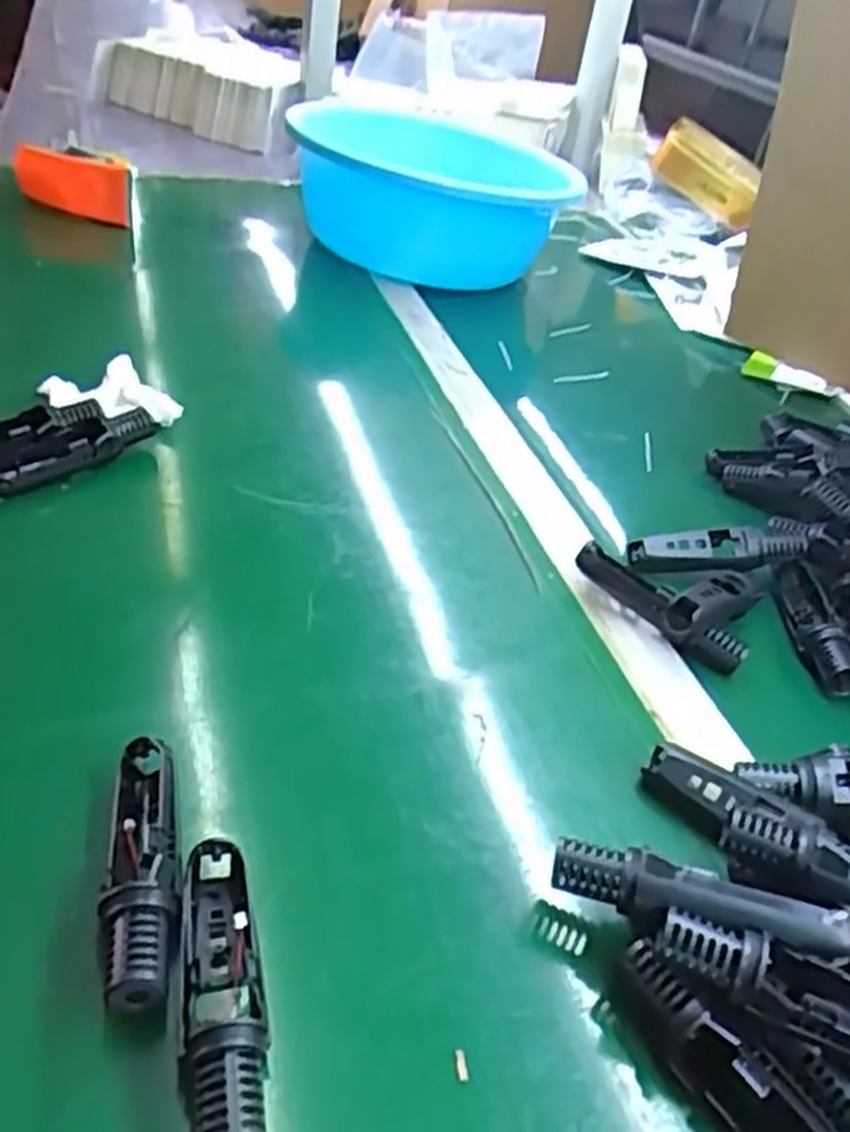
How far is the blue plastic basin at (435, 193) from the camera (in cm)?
109.3
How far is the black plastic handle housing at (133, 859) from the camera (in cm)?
37.5
